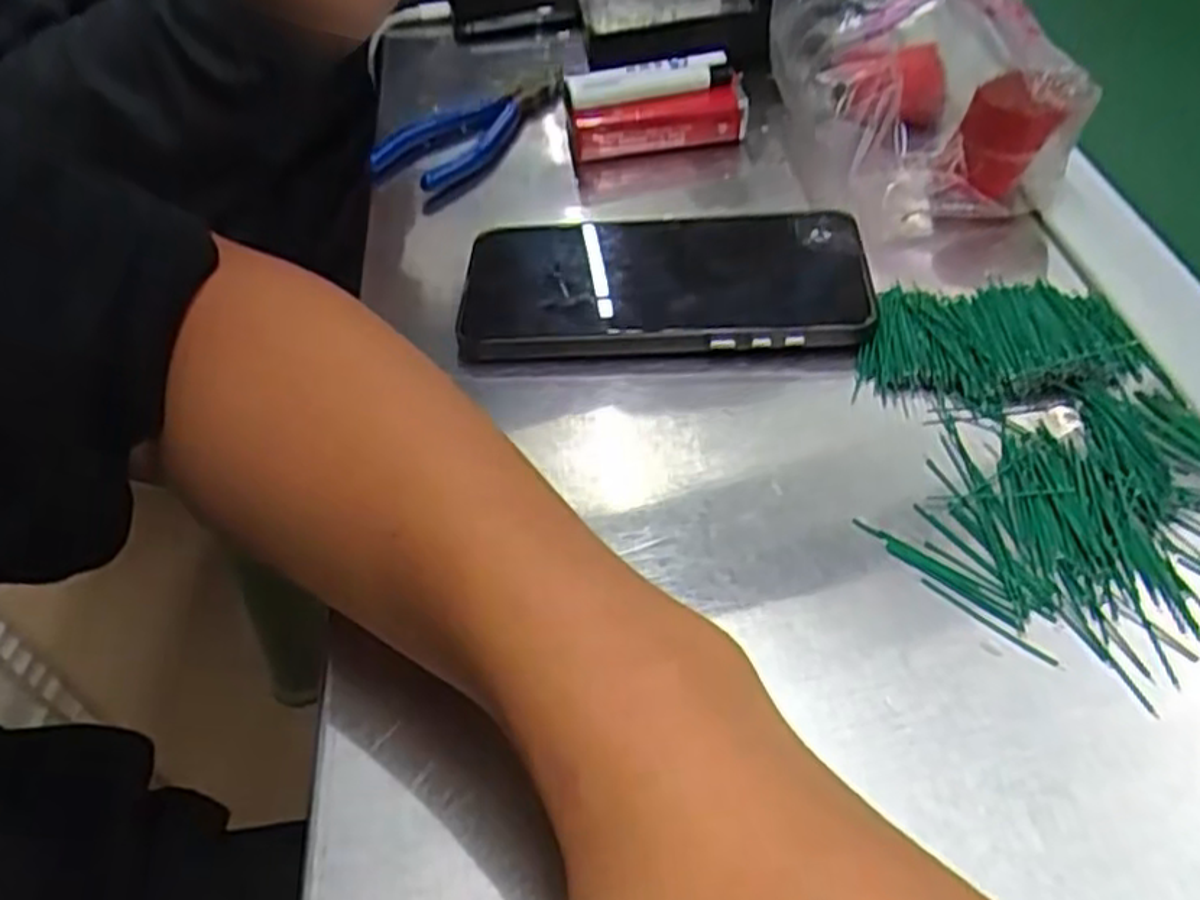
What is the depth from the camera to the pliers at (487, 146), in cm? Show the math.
Edge pixels: (370, 170), (560, 92)
Real size across the view ~ 11.0 cm
Size in pixels = sqrt((560 - 370)**2 + (170 - 92)**2) = 205 px
Focal length ~ 940 px
Depth = focal length * real size / size in pixels = 940 * 11.0 / 205 = 50.4 cm
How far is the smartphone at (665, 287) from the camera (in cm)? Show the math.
Edge pixels: (460, 297), (870, 276)
Real size across the view ~ 16.8 cm
Size in pixels = sqrt((870 - 460)**2 + (297 - 276)**2) = 411 px
Depth = focal length * real size / size in pixels = 940 * 16.8 / 411 = 38.4 cm
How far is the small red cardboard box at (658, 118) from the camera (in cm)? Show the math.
Edge pixels: (571, 146), (747, 109)
Real size across the view ~ 8.9 cm
Size in pixels = sqrt((747 - 571)**2 + (146 - 109)**2) = 180 px
Depth = focal length * real size / size in pixels = 940 * 8.9 / 180 = 46.5 cm
